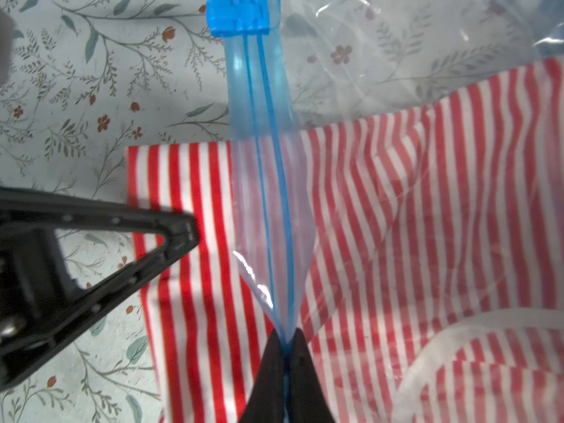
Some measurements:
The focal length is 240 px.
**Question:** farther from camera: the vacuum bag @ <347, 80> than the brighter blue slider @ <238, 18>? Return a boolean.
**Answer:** true

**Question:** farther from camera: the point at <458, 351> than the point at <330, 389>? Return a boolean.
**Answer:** true

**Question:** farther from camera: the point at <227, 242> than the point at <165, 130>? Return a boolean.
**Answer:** false

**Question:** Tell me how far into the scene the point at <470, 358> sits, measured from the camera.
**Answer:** I'd estimate 0.131 m.

